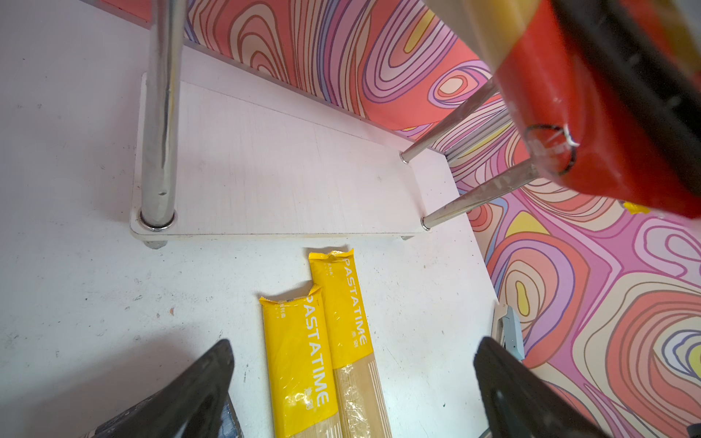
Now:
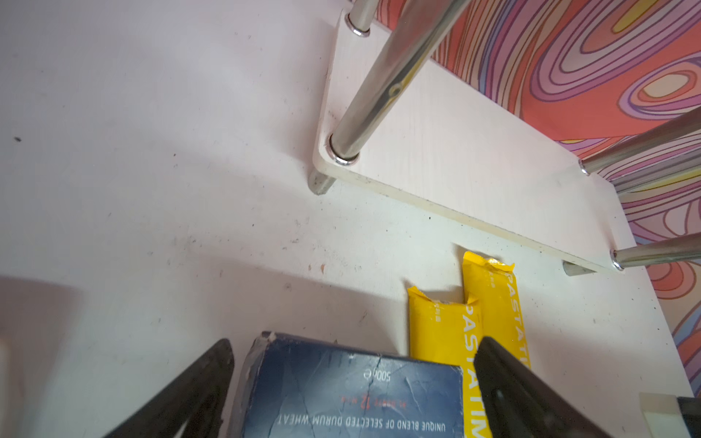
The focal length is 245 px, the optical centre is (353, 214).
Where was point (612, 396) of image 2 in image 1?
[436, 314]
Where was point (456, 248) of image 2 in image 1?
[305, 250]
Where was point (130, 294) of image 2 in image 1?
out of view
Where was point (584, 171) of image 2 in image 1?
[403, 161]
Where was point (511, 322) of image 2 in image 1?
[347, 294]
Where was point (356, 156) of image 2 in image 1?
[172, 219]
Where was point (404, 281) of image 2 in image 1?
[257, 294]
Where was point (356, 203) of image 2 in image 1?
[201, 243]
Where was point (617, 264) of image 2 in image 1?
[425, 227]
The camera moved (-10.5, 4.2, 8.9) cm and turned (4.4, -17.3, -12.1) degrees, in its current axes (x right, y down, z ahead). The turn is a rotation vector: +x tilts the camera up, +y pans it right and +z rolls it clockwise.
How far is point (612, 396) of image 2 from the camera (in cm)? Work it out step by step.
In image 1: (436, 314)
Lens distortion: small, but non-square pixels can throw off triangulation
Depth ≈ 36.7 cm
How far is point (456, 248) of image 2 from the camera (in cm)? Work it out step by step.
In image 1: (305, 250)
Lens distortion: small
With the camera's turn undone = (305, 250) rotated by (-4.4, 17.3, 12.1) degrees = (371, 266)
Shift in x = 371 - 456 = -85 px
Pixels from centre = 371 - 353 = 18 px
Depth = (focal length * move right - pixels from centre * move ahead) / shift = (245 * (-10.5) - 18 * 8.9) / (-85) = (-2572.5 - 160.2) / (-85) = -2732.7 / (-85) = 32.1 cm
